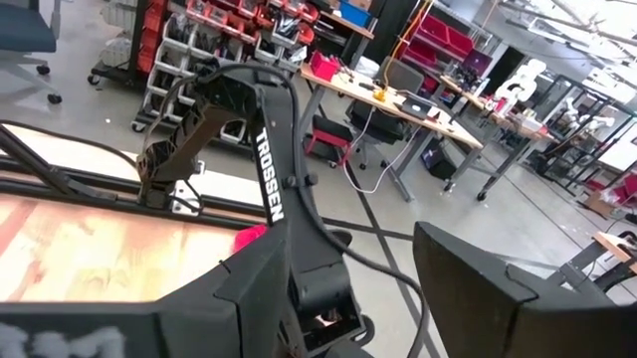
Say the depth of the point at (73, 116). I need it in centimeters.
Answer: Roughly 193.7 centimeters
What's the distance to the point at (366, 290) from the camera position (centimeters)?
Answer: Roughly 188.5 centimeters
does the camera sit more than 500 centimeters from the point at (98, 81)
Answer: No
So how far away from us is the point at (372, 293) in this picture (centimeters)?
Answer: Roughly 188.9 centimeters
